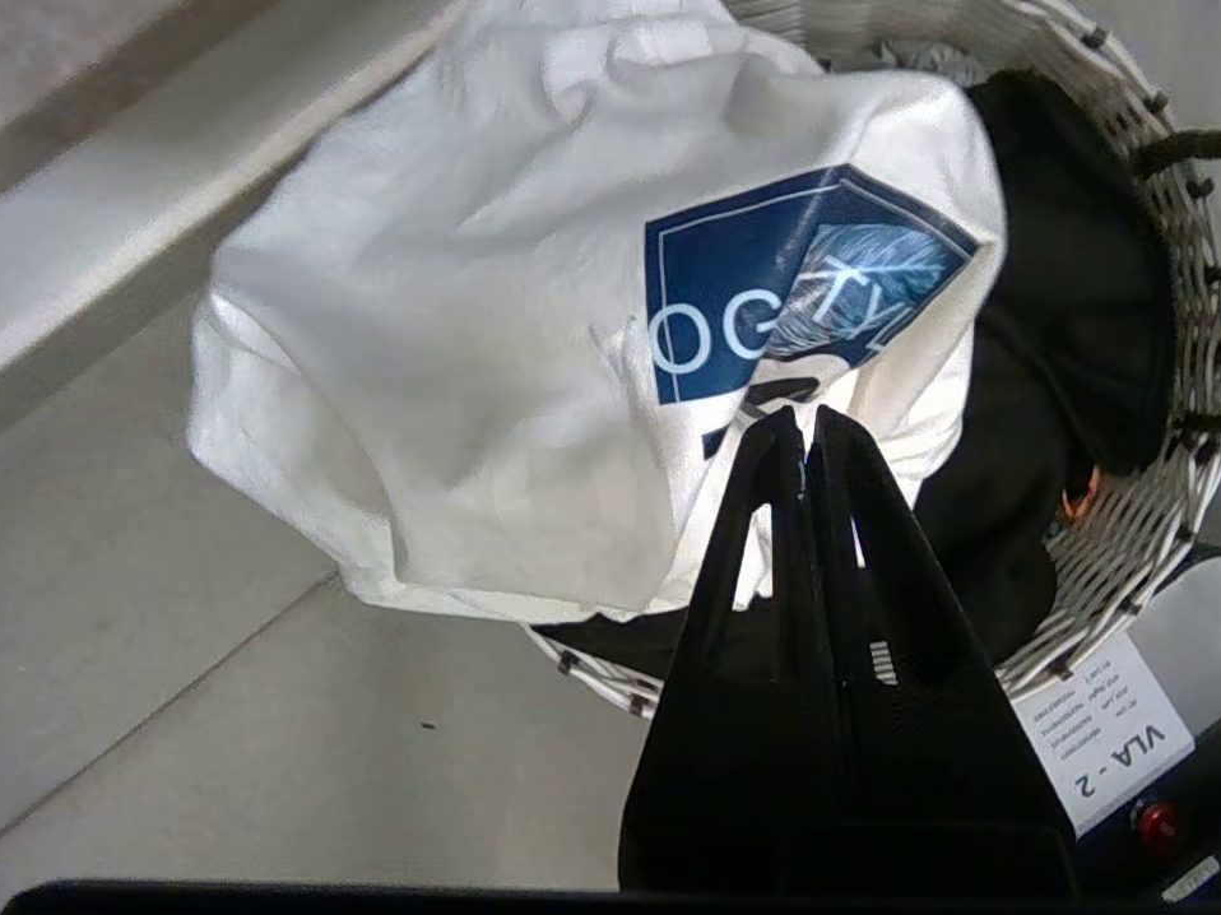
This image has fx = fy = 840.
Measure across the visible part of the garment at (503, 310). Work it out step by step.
Physical size ≈ 24.7 cm
Edges: (200, 310), (974, 310)
Apparent size = 974 − 200 = 774 px
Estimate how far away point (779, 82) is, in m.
0.236
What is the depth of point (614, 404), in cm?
22.5
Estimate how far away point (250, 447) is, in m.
0.294
